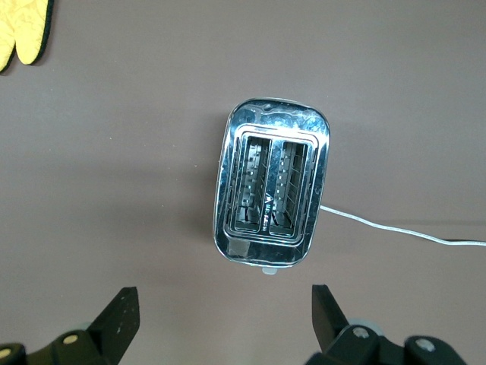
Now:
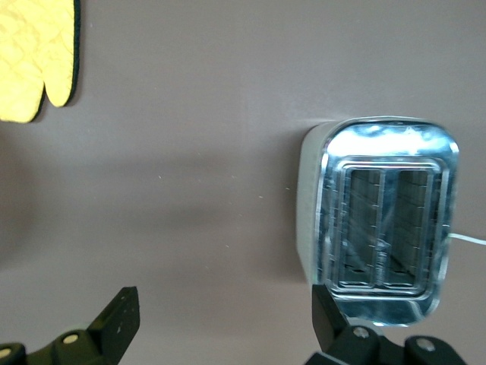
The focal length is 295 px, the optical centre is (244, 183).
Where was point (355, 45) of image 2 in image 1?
[285, 48]
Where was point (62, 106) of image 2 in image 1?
[30, 64]
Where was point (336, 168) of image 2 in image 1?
[237, 133]
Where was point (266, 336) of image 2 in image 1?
[188, 290]
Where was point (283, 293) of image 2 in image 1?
[207, 252]
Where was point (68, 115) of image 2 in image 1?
[35, 73]
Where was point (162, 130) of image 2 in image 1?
[117, 97]
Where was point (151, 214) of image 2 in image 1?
[99, 169]
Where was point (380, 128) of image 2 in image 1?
[272, 106]
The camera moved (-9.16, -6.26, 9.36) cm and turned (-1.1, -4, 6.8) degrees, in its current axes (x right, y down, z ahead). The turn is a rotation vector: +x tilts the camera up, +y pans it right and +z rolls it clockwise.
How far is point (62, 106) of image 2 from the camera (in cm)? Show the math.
Same point in image 1: (30, 64)
Lens distortion: small
Corrected for the turn = (30, 64) rotated by (1.1, 4, -6.8) degrees = (46, 87)
Shift in y = 87 - 106 = -19 px
Pixels from centre = 87 - 183 = -96 px
Depth = (focal length · move down - pixels from centre · move ahead) / shift = (295 · (-6.26) - (-96) · 9.36) / (-19) = (-1846.7 - (-898.56)) / (-19) = -948.14 / (-19) = 49.9 cm
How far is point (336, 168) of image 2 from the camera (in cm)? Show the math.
Same point in image 1: (237, 133)
Lens distortion: small
Corrected for the turn = (237, 133) rotated by (1.1, 4, -6.8) degrees = (251, 127)
Shift in x = 251 - 336 = -85 px
Pixels from centre = 251 - 244 = 7 px
Depth = (focal length · move right - pixels from centre · move ahead) / shift = (295 · (-9.16) - 7 · 9.36) / (-85) = (-2702.2 - 65.52) / (-85) = -2767.72 / (-85) = 32.6 cm
